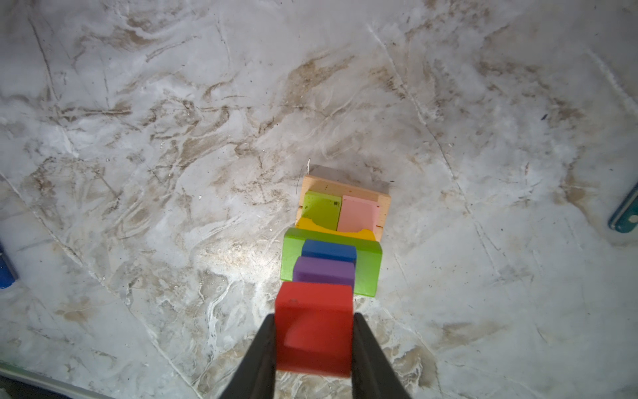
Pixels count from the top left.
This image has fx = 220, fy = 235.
will need to grip the tower at x=331, y=256, how wide is it
[1] 1.5 inches [2] 2.3 inches
Answer: 2
I'm trying to figure out if the tower at x=331, y=256 or the red cube at x=313, y=331 is closer to the camera. Which?
[1] the tower [2] the red cube
Answer: 2
distance from the red cube at x=313, y=331 to the tower at x=331, y=256?
[1] 2.3 inches [2] 1.6 inches
Answer: 2
